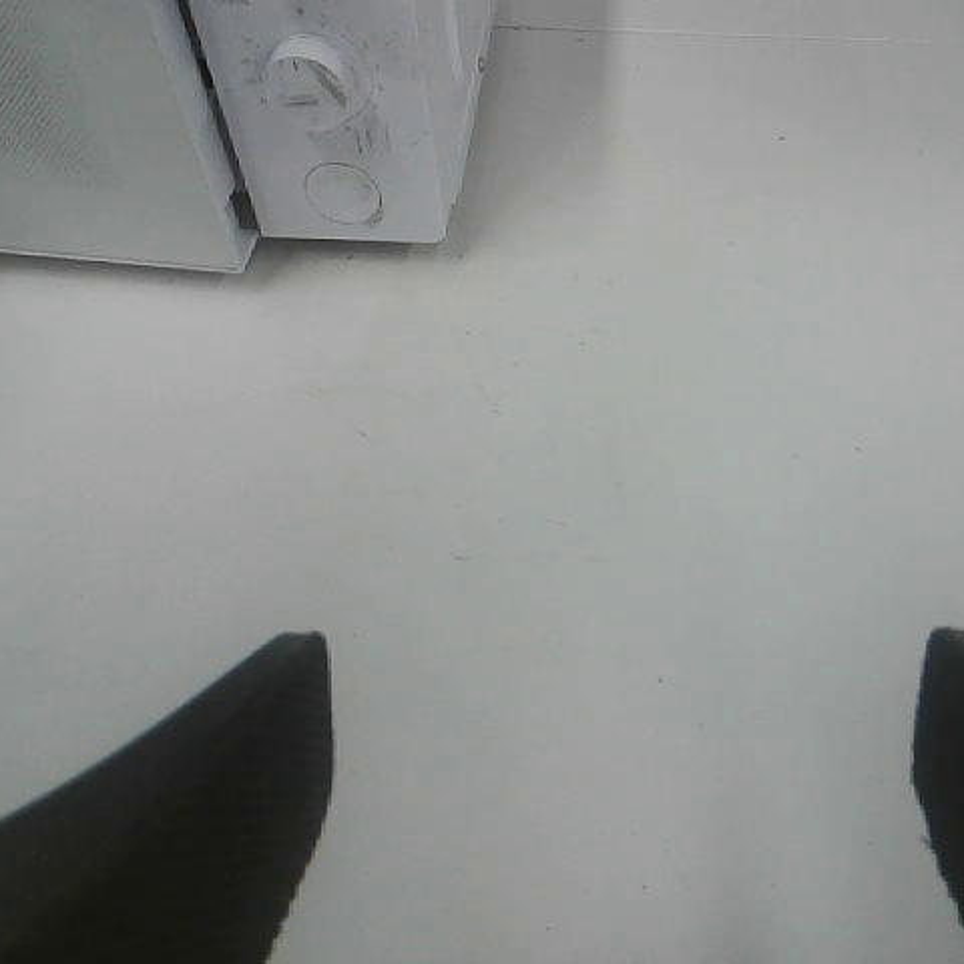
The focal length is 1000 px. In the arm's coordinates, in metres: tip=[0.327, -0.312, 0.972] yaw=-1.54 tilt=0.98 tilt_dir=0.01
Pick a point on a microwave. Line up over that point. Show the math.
Microwave: pixel (165, 131)
Spot straight below the gripper: below the image
Error right in the image ~ -0.197 m
Error up in the image ~ 0.346 m
Image right, in the arm's axes = (cos(yaw), sin(yaw)) = (cos(-1.54), sin(-1.54)) = (0.031, -1.000)
Image up, in the arm's axes = (-sin(yaw), cos(yaw)) = (1.000, 0.031)
Move = error right * image right + error up * image up = -0.197 * (0.031, -1.000) + 0.346 * (1.000, 0.031) = (0.340, 0.208) m
New position = tip + move = (0.327, -0.312) + (0.340, 0.208) = (0.667, -0.104) m
Distance to move = sqrt(0.340**2 + 0.208**2) = 0.399 m
Already lined up (within 0.02 m)? 0.399 >= 0.02, so no
